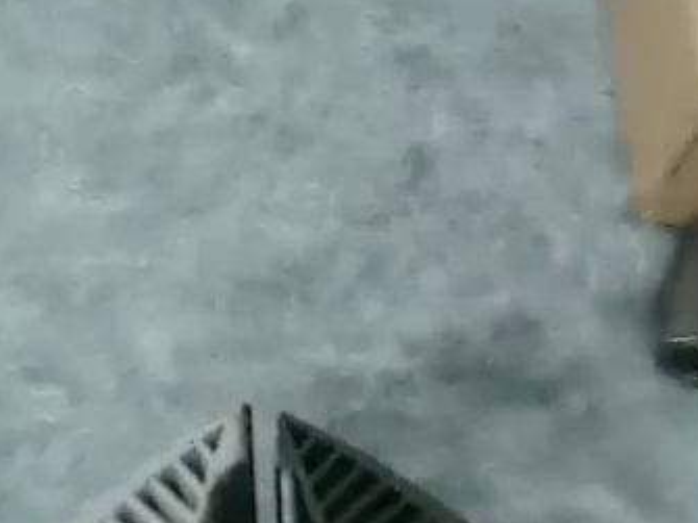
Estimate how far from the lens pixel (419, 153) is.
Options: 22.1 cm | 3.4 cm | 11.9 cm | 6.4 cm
22.1 cm
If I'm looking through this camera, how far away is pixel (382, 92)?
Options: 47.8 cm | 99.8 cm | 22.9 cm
22.9 cm
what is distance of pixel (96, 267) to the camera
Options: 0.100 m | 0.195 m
0.195 m
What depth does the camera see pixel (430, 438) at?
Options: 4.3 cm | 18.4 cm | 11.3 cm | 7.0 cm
18.4 cm
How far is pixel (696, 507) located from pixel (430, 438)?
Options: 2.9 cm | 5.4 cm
5.4 cm
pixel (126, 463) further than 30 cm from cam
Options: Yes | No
No
